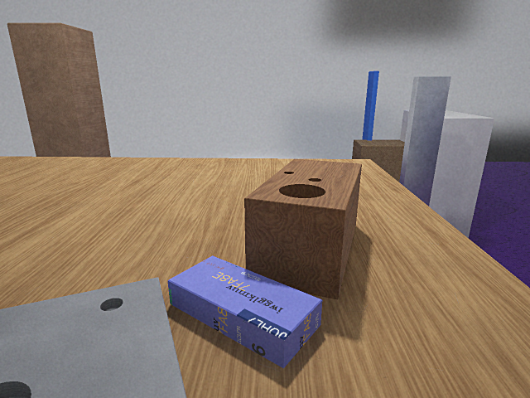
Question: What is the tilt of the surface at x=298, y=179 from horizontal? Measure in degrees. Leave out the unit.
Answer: 0

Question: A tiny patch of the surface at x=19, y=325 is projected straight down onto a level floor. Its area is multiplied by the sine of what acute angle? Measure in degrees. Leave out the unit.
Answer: 90

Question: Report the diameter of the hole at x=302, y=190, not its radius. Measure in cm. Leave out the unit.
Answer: 4.0

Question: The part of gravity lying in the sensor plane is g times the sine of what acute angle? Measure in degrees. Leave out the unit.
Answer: 71

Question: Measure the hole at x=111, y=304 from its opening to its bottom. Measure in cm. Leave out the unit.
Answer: 0.6

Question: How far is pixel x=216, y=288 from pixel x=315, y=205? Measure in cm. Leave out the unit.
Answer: 9.6

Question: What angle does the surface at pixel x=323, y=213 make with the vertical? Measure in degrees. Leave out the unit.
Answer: 0

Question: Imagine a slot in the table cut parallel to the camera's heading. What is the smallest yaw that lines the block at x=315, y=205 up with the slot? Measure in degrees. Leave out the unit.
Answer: 19

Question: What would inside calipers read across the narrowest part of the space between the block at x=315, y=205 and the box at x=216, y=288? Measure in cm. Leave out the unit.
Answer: 1.3

